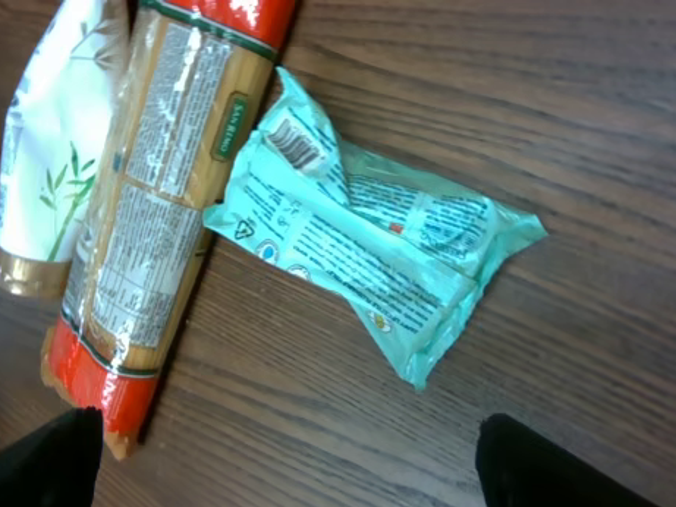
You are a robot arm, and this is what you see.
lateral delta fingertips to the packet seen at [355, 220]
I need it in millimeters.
25 millimeters right
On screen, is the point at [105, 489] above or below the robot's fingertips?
below
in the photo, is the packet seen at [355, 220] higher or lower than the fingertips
higher
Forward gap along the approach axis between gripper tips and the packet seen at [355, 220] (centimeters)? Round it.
10 centimeters
